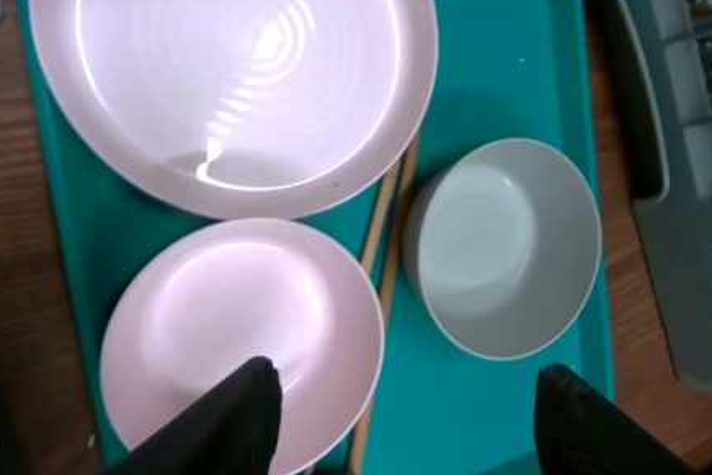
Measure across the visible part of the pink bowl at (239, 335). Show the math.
Actual span ≈ 11.9 cm
Opposite edges: (113, 311), (379, 375)
Span in pixels = √((379 − 113)² + (375 − 311)²) = 274 px
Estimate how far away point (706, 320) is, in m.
0.373
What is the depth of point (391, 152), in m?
0.281
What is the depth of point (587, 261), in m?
0.313
